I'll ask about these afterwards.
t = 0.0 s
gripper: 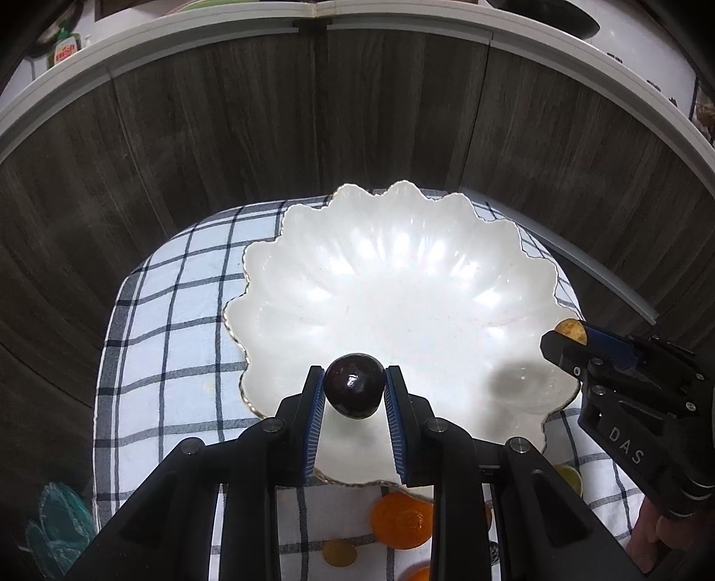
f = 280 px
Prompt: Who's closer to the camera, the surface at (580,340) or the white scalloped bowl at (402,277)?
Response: The surface at (580,340)

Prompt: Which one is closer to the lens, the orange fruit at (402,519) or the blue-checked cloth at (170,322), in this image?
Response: The orange fruit

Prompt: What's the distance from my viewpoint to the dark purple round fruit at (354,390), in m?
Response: Approximately 0.110 m

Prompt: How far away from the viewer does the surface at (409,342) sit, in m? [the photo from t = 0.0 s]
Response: Approximately 0.234 m

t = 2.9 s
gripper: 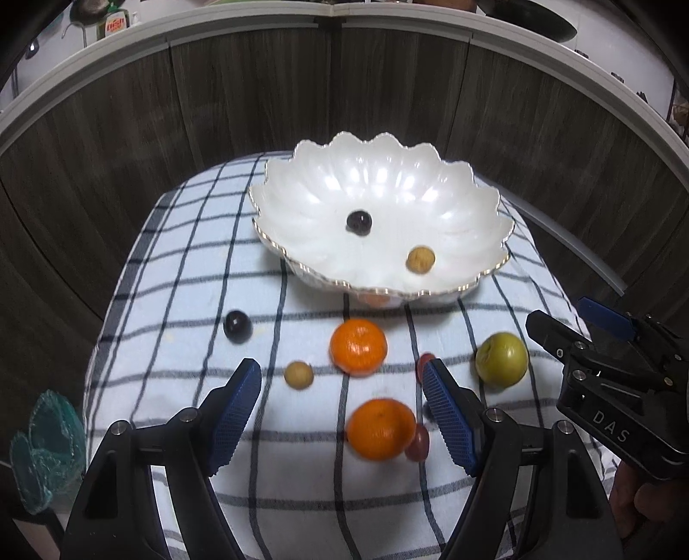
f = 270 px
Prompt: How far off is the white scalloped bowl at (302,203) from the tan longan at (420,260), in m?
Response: Approximately 0.160 m

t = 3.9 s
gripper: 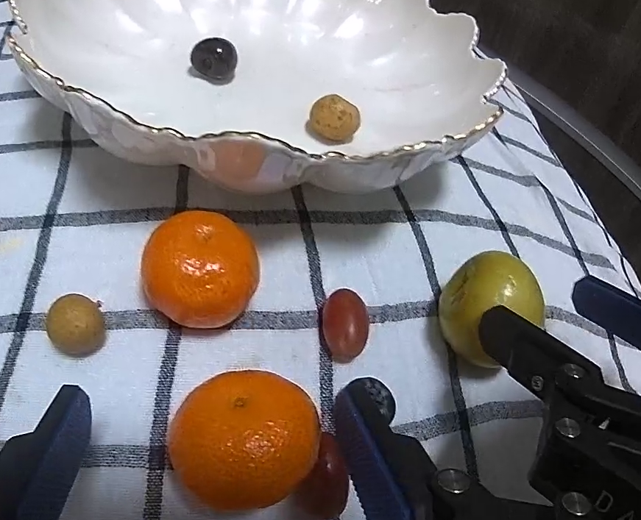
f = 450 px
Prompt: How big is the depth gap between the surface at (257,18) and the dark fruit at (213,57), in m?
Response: Approximately 0.072 m

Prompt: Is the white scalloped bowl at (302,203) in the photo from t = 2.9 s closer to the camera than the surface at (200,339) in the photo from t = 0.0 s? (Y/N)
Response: N

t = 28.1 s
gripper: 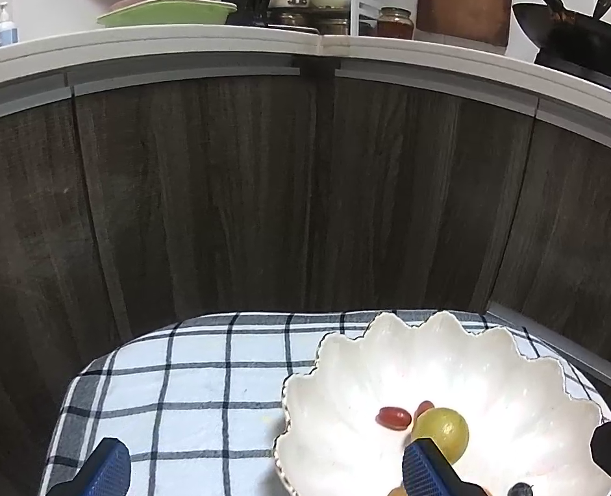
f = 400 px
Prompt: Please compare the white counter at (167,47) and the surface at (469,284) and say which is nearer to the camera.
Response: The white counter at (167,47)

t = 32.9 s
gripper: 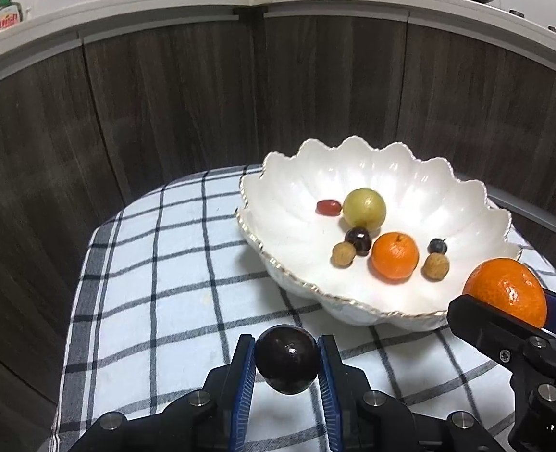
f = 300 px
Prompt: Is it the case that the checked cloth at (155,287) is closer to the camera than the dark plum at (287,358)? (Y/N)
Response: N

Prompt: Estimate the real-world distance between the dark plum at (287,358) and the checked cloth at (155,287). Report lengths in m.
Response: Approximately 0.210 m

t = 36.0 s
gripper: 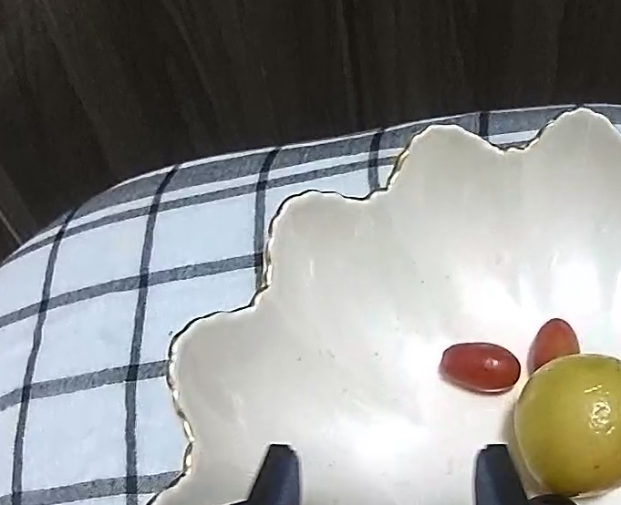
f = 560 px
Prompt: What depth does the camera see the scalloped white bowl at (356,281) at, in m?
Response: Approximately 0.203 m

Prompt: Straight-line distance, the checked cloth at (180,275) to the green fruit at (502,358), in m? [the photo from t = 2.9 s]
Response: Approximately 0.322 m

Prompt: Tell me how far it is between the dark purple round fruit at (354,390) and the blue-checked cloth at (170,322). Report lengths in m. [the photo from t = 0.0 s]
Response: Approximately 0.231 m

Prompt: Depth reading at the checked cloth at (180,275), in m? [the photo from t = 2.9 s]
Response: Approximately 0.256 m

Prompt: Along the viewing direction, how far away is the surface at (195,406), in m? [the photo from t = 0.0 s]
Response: Approximately 0.194 m

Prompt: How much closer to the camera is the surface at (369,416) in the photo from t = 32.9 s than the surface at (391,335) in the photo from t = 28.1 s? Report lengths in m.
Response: 0.288 m

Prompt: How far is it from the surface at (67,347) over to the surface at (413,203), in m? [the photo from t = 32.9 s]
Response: Approximately 0.418 m

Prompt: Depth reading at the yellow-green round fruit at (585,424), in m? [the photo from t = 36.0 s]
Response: Approximately 0.144 m

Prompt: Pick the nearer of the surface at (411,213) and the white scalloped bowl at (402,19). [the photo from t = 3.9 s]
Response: The surface at (411,213)

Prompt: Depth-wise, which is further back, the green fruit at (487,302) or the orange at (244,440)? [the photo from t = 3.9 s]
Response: The green fruit

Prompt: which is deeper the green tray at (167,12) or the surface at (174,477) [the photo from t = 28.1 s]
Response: The green tray at (167,12)

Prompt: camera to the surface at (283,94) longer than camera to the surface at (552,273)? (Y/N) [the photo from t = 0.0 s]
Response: Y

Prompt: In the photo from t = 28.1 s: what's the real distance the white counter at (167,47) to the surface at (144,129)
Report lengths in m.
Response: Approximately 0.110 m

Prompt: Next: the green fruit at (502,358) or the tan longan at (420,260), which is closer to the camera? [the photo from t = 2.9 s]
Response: The green fruit

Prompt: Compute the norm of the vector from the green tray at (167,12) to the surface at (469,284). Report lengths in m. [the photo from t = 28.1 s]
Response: Approximately 0.770 m

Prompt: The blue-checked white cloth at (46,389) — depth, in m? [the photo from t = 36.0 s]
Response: Approximately 0.241 m

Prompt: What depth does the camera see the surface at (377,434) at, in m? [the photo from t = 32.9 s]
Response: Approximately 0.058 m

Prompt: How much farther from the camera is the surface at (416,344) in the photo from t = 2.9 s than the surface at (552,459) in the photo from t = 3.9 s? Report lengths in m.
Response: 0.129 m

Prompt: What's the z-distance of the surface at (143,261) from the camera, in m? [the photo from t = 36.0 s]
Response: Approximately 0.286 m

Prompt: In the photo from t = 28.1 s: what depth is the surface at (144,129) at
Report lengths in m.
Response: Approximately 0.459 m

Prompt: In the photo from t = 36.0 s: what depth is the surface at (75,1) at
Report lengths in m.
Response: Approximately 0.386 m

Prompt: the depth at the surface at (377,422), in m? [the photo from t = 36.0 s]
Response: Approximately 0.198 m

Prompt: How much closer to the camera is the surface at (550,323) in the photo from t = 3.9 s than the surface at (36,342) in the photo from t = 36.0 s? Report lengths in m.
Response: 0.043 m

